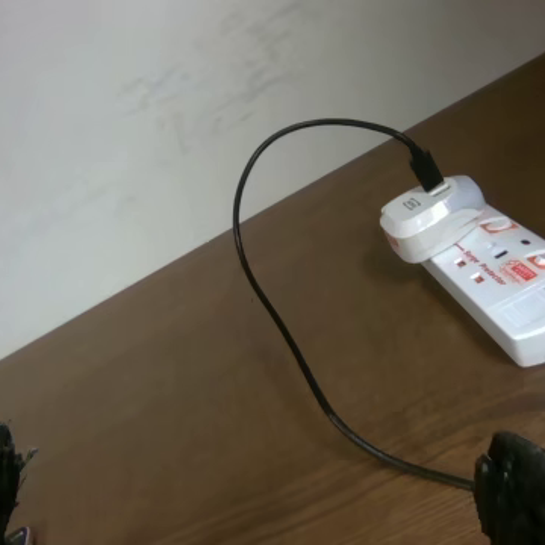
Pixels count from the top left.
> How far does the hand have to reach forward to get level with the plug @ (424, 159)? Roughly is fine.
28 cm
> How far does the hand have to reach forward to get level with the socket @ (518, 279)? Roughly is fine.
20 cm
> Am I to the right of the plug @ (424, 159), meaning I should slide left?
no
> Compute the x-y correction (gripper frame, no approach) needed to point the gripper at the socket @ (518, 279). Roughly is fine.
16 cm to the right, 6 cm down
